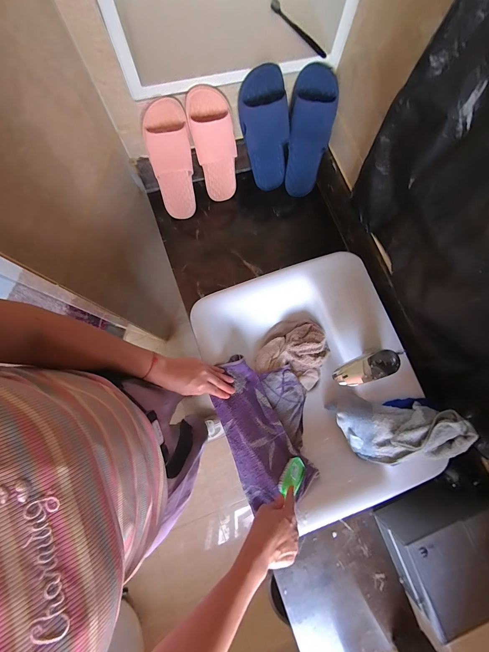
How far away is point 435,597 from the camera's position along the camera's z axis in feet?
1.606

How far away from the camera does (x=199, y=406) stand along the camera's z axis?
1.288 meters

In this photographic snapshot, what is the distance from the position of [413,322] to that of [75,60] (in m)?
0.803

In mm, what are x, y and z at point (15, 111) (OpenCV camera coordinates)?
(-323, -303, 384)

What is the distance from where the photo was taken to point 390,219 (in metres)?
0.589

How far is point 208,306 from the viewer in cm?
61.2

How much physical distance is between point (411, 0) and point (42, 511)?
0.800 m

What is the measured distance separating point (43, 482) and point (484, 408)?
0.689m

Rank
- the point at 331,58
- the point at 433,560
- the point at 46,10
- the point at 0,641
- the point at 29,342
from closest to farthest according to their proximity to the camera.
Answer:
the point at 0,641 → the point at 29,342 → the point at 46,10 → the point at 433,560 → the point at 331,58

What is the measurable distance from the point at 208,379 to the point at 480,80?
0.571 meters

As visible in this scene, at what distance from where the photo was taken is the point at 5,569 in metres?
0.145

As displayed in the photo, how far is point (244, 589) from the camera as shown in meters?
0.369

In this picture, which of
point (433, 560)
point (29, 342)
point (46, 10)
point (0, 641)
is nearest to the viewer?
point (0, 641)

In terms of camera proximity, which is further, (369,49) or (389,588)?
(389,588)

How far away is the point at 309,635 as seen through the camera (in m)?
0.590

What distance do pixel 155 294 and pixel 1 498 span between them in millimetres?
1027

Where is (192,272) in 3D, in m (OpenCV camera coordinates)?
(-0.139, -0.143, 0.727)

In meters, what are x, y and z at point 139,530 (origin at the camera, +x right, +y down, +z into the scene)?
(-0.127, 0.246, 0.328)

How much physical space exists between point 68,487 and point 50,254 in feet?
1.502

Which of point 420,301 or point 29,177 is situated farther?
point 420,301

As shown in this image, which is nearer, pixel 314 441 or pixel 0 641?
pixel 0 641

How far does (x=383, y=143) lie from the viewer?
458 millimetres

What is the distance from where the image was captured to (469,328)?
0.442m
